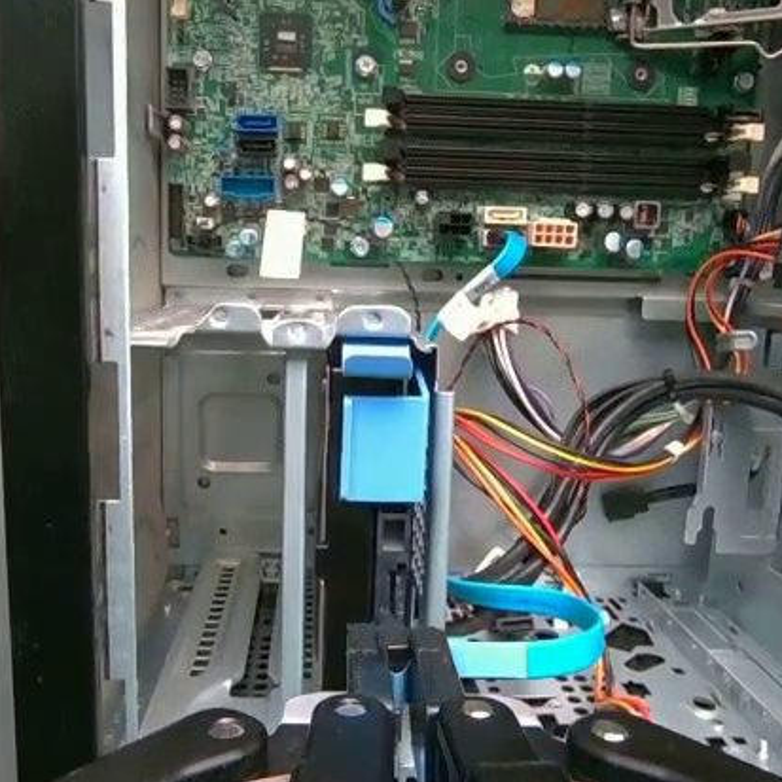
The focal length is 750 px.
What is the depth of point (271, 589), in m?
0.305
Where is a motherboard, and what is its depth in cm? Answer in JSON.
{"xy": [419, 78], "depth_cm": 30.3}
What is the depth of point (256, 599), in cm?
29.6
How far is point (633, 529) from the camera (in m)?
0.352
